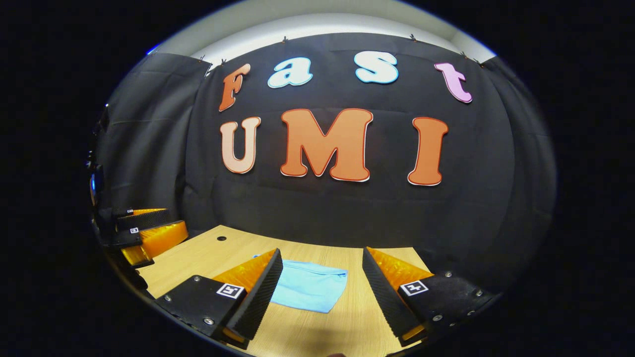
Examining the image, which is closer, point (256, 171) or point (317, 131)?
point (317, 131)

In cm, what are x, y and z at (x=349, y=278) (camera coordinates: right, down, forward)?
(10.6, 37.9, 45.3)

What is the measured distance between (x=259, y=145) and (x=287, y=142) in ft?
0.453

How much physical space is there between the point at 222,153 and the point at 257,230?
47.2 cm

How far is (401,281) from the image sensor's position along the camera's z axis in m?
0.073

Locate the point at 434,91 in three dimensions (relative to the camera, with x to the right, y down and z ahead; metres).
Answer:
(0.459, -0.410, 0.400)

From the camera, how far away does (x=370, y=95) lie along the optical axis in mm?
484

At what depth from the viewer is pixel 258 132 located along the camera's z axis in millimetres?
621

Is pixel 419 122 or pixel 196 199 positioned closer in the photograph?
pixel 419 122

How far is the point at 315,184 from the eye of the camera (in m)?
0.601

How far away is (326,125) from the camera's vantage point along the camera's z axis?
1.800 ft

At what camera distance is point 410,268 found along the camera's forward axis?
86mm

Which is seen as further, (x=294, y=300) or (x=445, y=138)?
(x=445, y=138)

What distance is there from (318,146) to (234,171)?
422 mm

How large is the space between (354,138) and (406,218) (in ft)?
1.323

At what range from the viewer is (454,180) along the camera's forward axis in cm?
45.7

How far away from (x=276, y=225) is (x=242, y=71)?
96.3 cm

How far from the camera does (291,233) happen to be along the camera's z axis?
0.669 metres

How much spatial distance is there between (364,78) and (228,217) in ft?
3.183

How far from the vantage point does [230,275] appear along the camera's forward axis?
81 millimetres

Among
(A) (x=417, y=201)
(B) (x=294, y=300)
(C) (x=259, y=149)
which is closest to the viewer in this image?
(B) (x=294, y=300)

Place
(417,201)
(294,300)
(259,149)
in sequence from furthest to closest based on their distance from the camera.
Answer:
(259,149)
(417,201)
(294,300)

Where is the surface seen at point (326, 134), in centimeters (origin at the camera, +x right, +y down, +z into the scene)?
(3.0, -19.9, 55.2)
